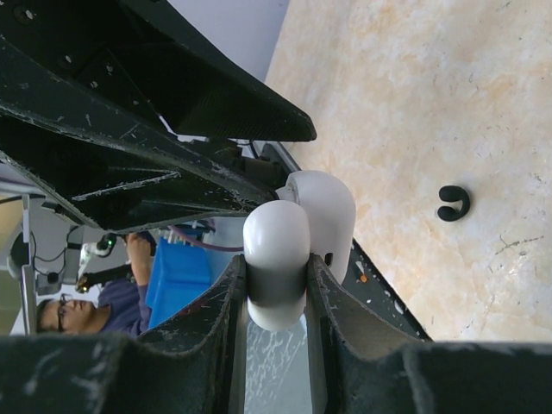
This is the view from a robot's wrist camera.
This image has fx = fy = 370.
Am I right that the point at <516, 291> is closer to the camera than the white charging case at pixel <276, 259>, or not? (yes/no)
no
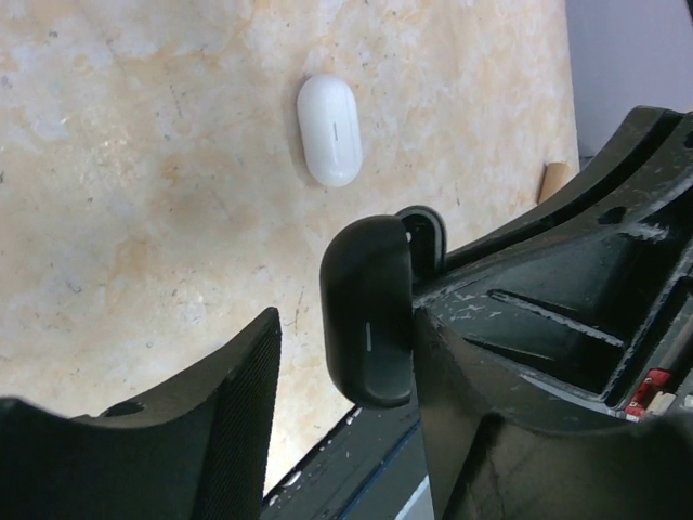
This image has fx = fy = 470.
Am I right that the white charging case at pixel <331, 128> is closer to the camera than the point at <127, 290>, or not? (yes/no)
no
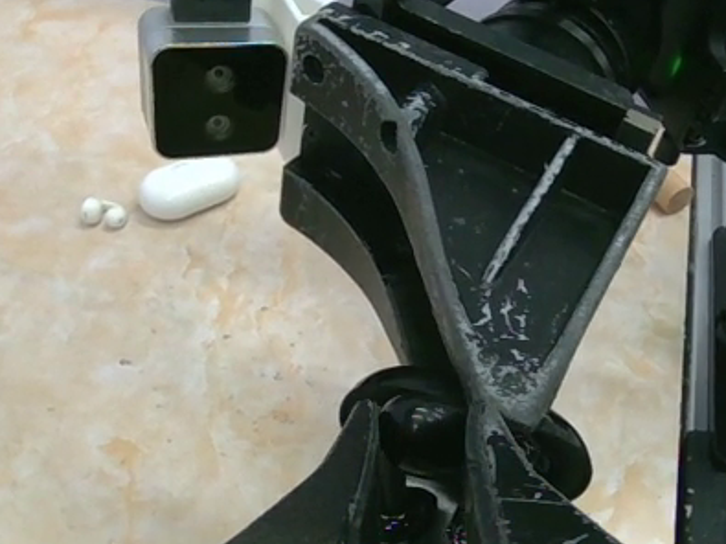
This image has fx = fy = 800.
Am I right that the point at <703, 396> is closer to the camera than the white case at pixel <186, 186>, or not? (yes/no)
yes
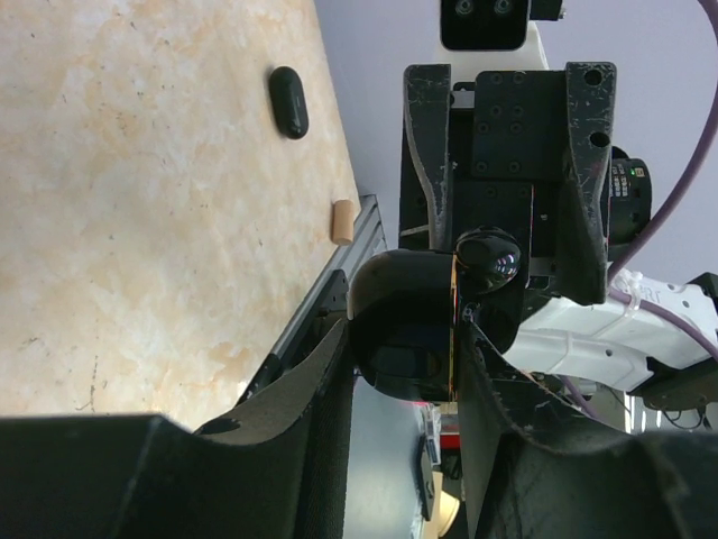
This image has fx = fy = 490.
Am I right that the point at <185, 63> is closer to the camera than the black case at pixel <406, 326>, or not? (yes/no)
no
